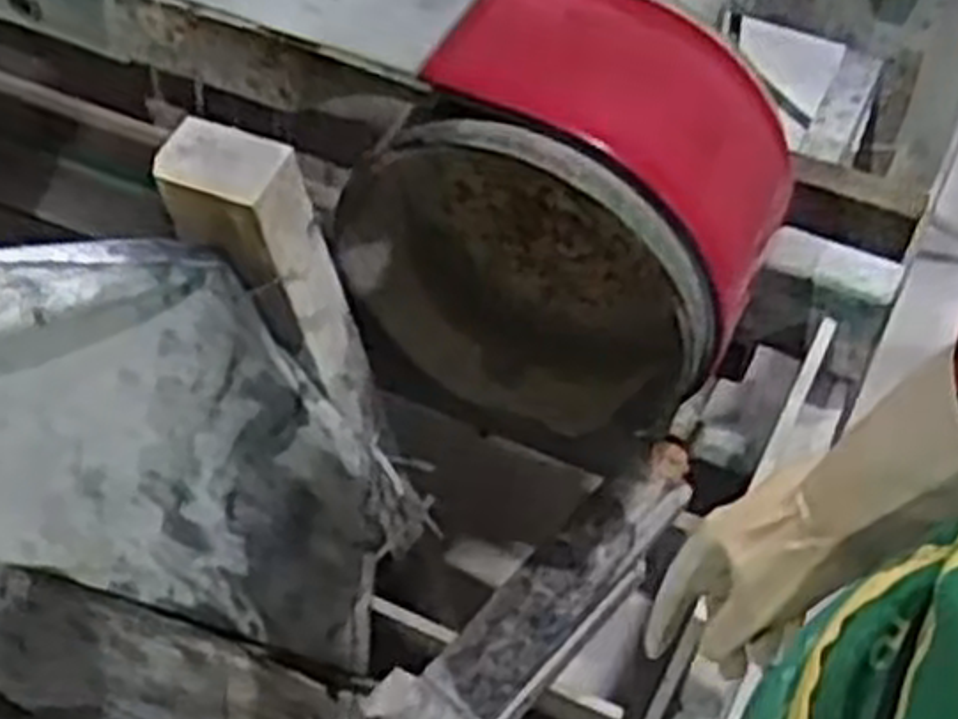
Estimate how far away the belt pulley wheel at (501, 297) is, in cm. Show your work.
Edges: (343, 278), (704, 278)
Real size: about 25.1 cm
Size in pixels = 704 - 343 = 361 px
Focal length: about 1340 px
Distance from the camera = focal length * real size / size in pixels = 1340 * 25.1 / 361 = 93.2 cm
